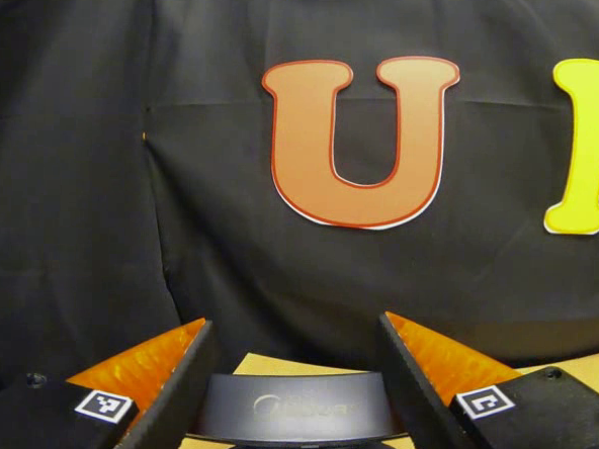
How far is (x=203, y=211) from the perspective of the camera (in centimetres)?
59.4

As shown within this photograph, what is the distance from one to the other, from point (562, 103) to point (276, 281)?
569mm

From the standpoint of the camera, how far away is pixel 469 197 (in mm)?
412

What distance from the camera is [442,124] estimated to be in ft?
1.319

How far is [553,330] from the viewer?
1.304 ft

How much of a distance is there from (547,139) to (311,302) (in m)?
0.487

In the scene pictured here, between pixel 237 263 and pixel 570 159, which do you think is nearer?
pixel 570 159

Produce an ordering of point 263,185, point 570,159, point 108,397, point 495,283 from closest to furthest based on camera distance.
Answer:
point 108,397
point 570,159
point 495,283
point 263,185

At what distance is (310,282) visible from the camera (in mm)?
545

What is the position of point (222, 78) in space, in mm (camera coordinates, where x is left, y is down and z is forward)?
(146, -306, 527)

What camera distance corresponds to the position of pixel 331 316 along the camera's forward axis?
0.555 metres

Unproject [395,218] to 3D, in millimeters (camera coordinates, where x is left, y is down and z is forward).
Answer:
(-142, -7, 463)

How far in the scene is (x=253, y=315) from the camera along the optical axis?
0.652 meters

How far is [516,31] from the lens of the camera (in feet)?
0.964

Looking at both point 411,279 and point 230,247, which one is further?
point 230,247

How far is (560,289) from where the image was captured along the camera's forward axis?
1.229ft

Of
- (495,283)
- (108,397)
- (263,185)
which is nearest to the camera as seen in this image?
(108,397)

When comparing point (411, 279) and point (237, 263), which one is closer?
point (411, 279)

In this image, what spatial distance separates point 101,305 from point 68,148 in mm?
392

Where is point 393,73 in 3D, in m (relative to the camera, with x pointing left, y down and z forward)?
(-0.141, -0.252, 0.412)

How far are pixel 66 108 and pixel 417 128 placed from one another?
632 millimetres

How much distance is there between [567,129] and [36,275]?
962 millimetres

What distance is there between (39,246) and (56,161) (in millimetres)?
195
